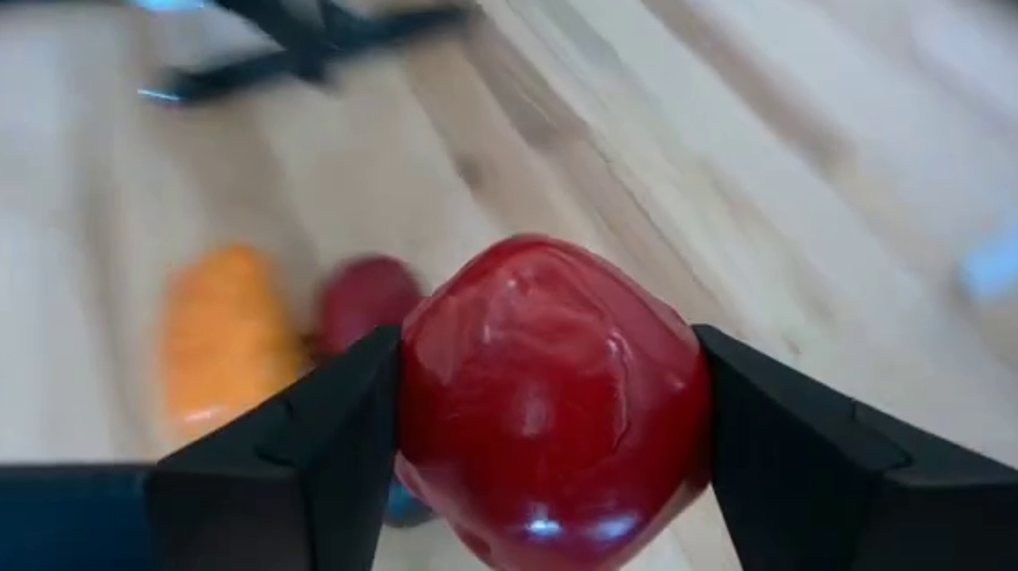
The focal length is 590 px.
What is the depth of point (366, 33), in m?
0.368
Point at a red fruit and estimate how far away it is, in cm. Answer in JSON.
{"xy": [556, 407], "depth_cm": 8.5}
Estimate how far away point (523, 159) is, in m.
0.327
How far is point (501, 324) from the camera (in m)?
0.091
